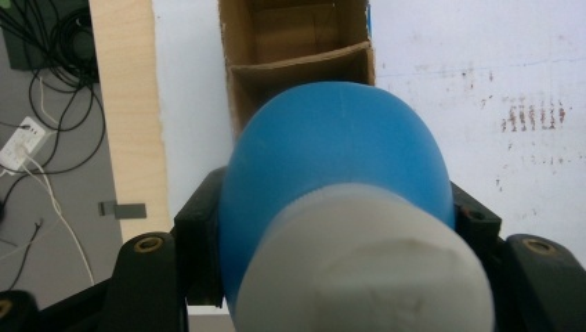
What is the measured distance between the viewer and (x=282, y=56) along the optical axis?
357 mm

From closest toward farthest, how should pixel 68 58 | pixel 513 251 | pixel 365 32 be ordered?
pixel 513 251
pixel 365 32
pixel 68 58

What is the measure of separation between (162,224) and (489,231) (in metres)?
0.411

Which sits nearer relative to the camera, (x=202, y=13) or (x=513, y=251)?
(x=513, y=251)

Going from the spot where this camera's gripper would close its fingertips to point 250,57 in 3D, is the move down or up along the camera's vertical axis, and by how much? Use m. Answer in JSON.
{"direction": "up", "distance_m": 0.118}

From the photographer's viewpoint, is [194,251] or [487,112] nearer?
[194,251]

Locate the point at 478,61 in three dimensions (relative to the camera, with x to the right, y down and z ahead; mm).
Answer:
(217, -123, 349)

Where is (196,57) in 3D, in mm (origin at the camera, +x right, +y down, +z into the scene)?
(-119, -135, 370)

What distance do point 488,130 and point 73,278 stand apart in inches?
57.09

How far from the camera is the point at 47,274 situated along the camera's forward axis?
1176 mm

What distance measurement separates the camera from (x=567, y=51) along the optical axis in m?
0.342

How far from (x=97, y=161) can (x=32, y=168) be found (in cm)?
25.3

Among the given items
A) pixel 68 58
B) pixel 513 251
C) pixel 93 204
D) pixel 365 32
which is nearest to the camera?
pixel 513 251

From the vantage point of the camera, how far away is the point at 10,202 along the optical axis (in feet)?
3.739

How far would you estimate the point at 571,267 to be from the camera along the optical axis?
7.3 centimetres

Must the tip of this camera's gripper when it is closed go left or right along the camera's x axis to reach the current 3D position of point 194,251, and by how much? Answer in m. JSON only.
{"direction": "left", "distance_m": 0.039}

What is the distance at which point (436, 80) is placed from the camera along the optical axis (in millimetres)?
354

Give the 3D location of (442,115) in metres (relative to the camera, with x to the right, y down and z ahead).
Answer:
(0.179, -0.061, 0.358)

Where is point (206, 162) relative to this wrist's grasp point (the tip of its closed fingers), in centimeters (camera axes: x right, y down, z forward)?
(-12.1, -1.2, 27.2)

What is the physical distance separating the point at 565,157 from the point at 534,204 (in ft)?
0.215

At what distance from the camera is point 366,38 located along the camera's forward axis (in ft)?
0.657

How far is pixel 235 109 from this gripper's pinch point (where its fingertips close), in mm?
117

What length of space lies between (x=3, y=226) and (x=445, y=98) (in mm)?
1561

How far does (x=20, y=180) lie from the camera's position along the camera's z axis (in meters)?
1.126

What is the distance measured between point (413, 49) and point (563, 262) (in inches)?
12.96

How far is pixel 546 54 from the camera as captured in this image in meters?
0.344

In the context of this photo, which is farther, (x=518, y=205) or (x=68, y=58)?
(x=68, y=58)
